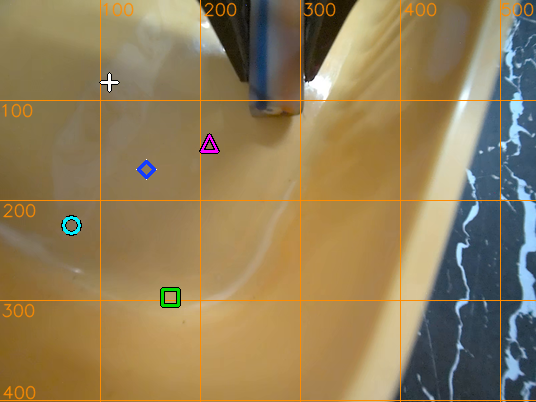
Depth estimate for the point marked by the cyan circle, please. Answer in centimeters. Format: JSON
{"estimate_cm": 8.3}

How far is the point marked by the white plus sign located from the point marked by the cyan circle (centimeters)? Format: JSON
{"estimate_cm": 5.2}

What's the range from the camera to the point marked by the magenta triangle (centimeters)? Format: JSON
{"estimate_cm": 9.2}

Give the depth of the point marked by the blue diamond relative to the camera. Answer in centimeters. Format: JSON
{"estimate_cm": 8.8}

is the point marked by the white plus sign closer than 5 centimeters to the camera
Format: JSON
{"estimate": false}

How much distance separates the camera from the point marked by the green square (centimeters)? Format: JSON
{"estimate_cm": 8.1}

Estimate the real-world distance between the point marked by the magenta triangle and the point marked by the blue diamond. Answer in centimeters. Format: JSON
{"estimate_cm": 2.6}

